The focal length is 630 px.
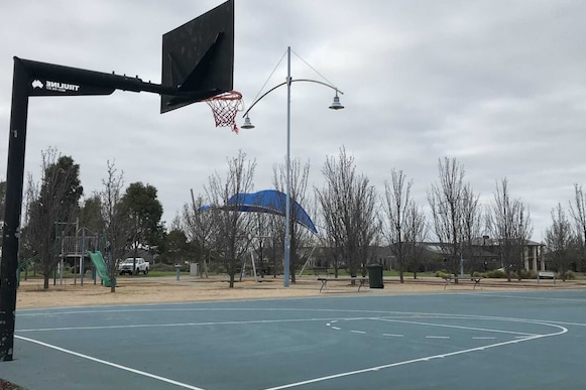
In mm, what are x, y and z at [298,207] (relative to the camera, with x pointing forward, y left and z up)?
(46084, -396, -876)

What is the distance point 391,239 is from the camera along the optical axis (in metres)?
50.1

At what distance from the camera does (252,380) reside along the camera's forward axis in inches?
321

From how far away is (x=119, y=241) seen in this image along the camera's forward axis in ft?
110

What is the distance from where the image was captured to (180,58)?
1153 centimetres

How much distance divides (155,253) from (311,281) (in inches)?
1529

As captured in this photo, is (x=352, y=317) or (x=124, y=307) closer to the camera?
(x=352, y=317)

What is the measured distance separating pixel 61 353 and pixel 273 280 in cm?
3602

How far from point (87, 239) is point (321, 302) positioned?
27006 mm

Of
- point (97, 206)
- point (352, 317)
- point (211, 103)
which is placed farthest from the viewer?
point (97, 206)

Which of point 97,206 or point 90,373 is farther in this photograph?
point 97,206

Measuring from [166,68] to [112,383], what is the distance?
608 centimetres

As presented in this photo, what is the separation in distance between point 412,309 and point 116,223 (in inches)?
786

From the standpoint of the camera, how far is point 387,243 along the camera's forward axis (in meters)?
53.8

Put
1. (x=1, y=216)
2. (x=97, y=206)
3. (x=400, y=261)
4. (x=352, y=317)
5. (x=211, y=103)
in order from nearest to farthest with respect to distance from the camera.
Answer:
(x=211, y=103), (x=352, y=317), (x=1, y=216), (x=400, y=261), (x=97, y=206)

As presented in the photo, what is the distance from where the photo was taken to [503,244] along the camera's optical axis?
51665 mm

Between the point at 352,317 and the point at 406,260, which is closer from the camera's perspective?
the point at 352,317

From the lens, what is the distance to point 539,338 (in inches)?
485

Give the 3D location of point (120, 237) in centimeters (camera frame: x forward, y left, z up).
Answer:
(3399, 910, -222)

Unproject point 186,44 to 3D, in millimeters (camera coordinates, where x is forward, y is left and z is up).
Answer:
(11512, 1950, 2754)

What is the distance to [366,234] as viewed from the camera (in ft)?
147

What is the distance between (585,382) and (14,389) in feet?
22.9

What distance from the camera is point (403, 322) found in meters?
15.5
